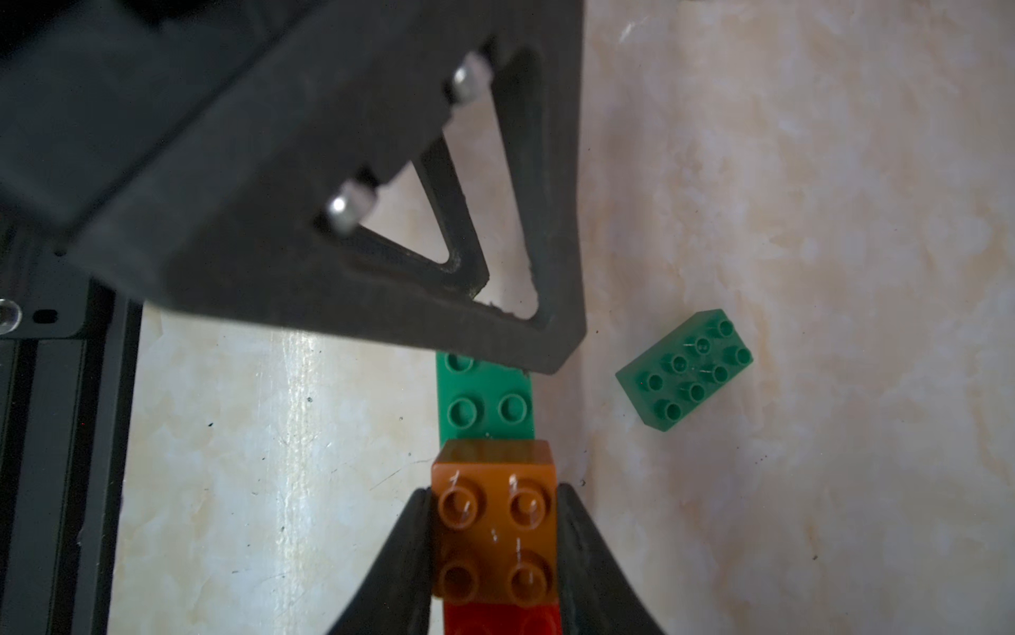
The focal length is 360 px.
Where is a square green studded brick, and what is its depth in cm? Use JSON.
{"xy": [682, 371], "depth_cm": 18.6}
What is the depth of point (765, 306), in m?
0.219
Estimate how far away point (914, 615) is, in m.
0.207
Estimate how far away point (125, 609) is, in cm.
16.6
